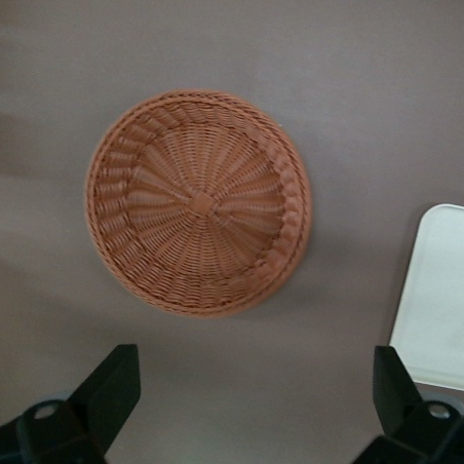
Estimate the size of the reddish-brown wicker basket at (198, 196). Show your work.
Real span: about 28.8 cm
Edge pixels: (198, 90), (198, 315)
Span in pixels = 315 - 90 = 225 px
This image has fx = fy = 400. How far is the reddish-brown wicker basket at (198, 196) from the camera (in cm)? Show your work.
Distance = focal length * real span / span in pixels = 400 * 28.8 / 225 = 51.2 cm
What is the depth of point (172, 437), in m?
0.62
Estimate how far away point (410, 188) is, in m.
0.55
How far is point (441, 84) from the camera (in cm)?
52.3
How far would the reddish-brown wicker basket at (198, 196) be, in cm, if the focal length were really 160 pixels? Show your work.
Distance = focal length * real span / span in pixels = 160 * 28.8 / 225 = 20.5 cm
